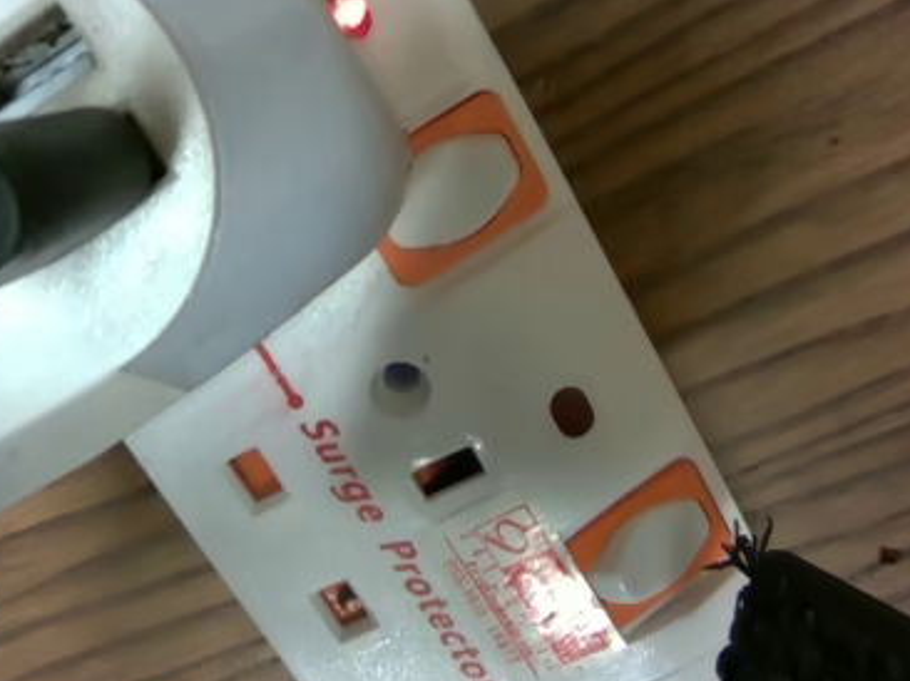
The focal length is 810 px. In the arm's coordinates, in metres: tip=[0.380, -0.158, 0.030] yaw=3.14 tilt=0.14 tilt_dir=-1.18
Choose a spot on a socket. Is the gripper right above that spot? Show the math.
Socket: at (463, 475)
Where the gripper would land: (357, 540)
Gap right in the picture ~ 0.014 m
Gap up in the picture ~ 0.010 m
Picture right, in the arm's axes = (cos(yaw), sin(yaw)) = (cos(3.14), sin(3.14)) = (-1.000, 0.002)
Picture up, in the arm's axes = (-sin(yaw), cos(yaw)) = (-0.002, -1.000)
Move = gap right * picture right + gap up * picture up = 0.014 * (-1.000, 0.002) + 0.010 * (-0.002, -1.000) = (-0.014, -0.010) m
New position = tip + move = (0.380, -0.158) + (-0.014, -0.010) = (0.366, -0.168) m
Length of the move = sqrt((-0.014)**2 + (-0.010)**2) = 0.017 m
Lined up (within 0.02 m)? 0.017 < 0.02, so yes
